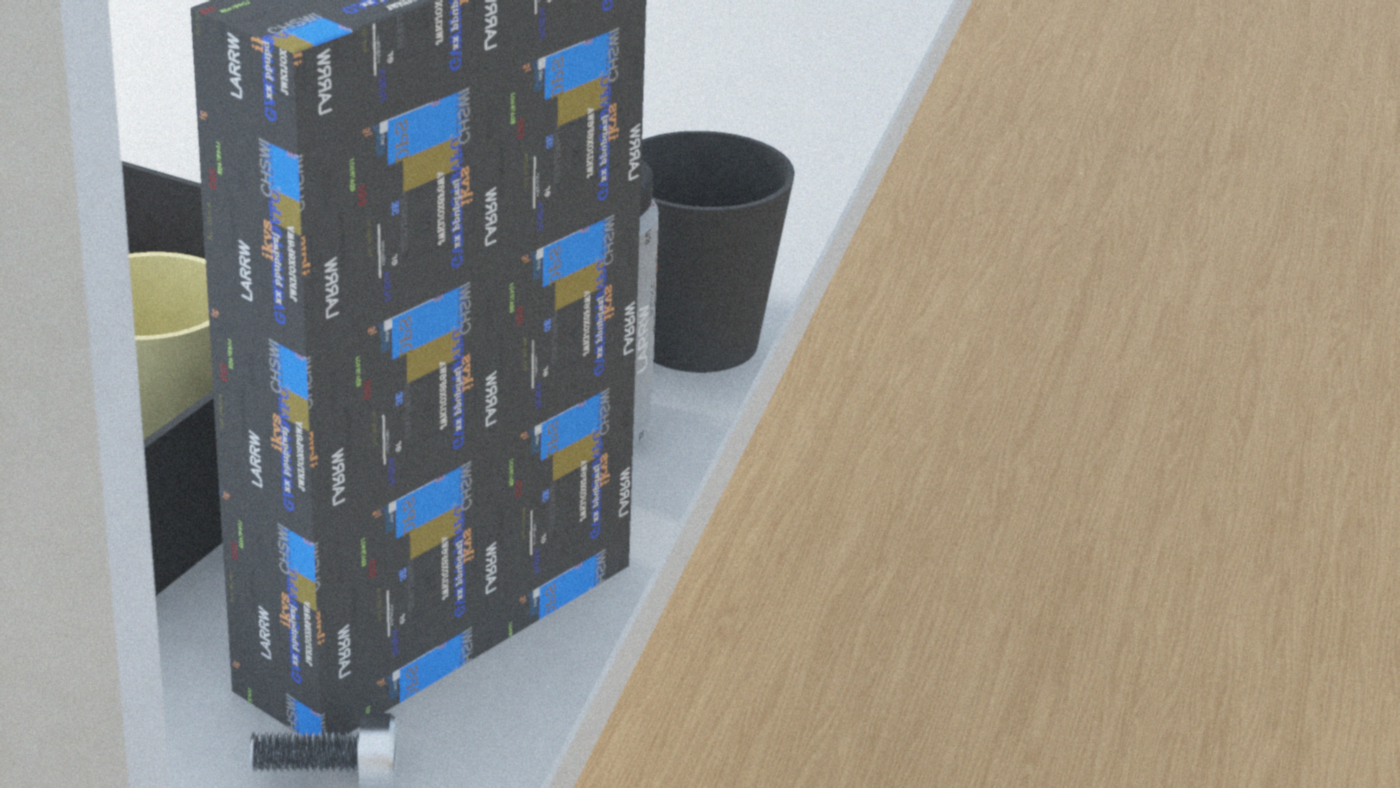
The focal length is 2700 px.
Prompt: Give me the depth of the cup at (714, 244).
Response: 1295mm.

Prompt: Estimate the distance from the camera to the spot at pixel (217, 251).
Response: 995mm.

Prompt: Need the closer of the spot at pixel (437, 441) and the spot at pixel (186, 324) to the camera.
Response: The spot at pixel (437, 441).

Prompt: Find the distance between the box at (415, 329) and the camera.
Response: 1023mm.

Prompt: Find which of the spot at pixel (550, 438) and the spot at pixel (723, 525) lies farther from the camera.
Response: The spot at pixel (723, 525).

